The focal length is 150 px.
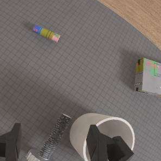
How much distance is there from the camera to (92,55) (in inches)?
11.15

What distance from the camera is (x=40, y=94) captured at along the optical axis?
0.813ft

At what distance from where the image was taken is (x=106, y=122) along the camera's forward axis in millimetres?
268

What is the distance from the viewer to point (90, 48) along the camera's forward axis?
0.28 metres

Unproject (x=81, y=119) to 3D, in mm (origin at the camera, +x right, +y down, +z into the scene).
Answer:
(3, 63, 239)

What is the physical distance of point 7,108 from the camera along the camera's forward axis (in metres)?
0.23

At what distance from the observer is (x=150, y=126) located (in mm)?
300

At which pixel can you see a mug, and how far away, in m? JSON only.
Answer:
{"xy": [105, 128], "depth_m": 0.267}

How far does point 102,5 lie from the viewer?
309 millimetres

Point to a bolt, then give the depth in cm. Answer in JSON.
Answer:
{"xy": [48, 147], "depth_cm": 21.1}

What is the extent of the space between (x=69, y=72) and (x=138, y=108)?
0.16 metres

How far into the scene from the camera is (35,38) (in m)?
0.26

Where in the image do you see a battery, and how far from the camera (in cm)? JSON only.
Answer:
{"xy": [46, 33], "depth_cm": 25.1}

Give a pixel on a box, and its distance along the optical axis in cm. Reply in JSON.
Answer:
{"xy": [155, 79], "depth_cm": 28.6}

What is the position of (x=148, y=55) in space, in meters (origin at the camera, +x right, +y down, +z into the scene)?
(0.158, -0.051, 0.322)

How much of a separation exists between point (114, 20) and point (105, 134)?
23.1 centimetres
